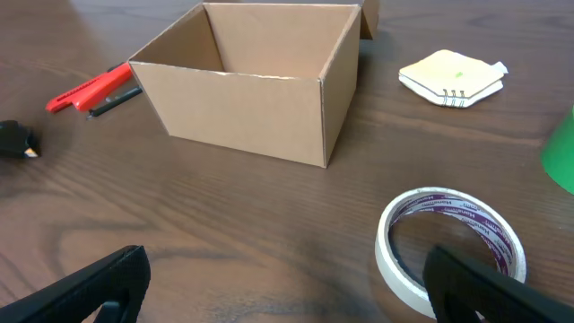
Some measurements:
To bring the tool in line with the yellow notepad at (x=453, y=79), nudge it right.
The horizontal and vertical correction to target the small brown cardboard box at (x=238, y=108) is 4.2 cm to the left and 0.6 cm up.
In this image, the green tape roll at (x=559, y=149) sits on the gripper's right.
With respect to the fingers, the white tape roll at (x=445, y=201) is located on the right.
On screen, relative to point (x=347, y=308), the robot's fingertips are higher.
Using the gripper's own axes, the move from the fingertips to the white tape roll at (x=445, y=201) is 12.4 cm to the right, 5.1 cm down and 12.0 cm forward.
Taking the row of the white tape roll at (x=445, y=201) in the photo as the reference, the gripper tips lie below it.
